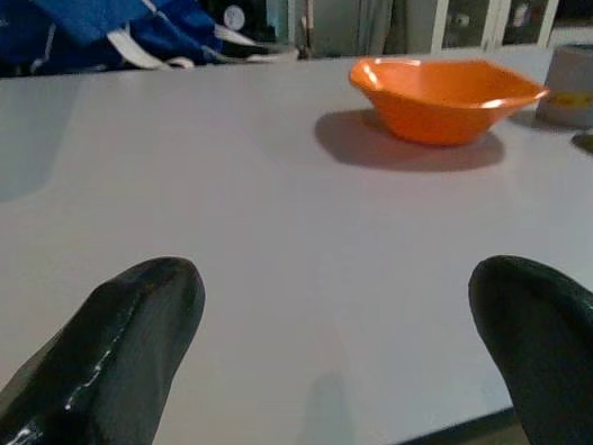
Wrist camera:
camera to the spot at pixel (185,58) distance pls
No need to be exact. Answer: Roughly 33 in.
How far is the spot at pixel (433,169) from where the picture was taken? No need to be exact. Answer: The depth is 16 in.
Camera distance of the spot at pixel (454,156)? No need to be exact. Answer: About 17 in.
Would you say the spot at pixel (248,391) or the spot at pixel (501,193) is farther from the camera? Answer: The spot at pixel (501,193) is further away.
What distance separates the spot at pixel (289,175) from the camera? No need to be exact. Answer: 15 in, roughly.
